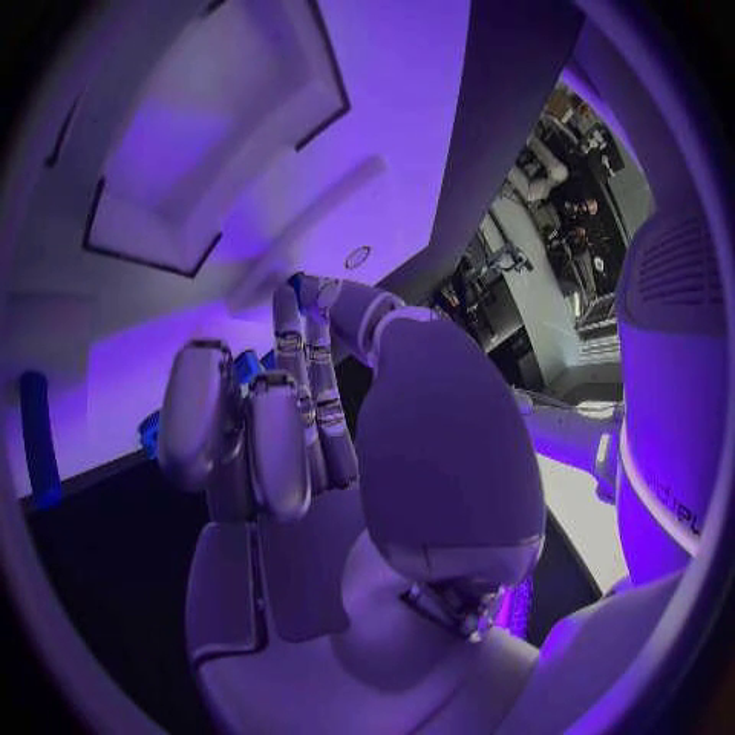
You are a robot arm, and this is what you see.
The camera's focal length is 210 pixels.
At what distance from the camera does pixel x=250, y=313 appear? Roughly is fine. I'd estimate 13 centimetres.
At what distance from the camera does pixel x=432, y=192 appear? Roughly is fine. I'd estimate 13 centimetres.
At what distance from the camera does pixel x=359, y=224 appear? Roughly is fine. I'd estimate 12 centimetres.
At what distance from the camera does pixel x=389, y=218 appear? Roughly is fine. I'd estimate 14 centimetres.
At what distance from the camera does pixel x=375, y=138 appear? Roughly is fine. I'd estimate 7 centimetres.
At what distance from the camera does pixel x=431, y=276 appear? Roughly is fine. I'd estimate 41 centimetres.
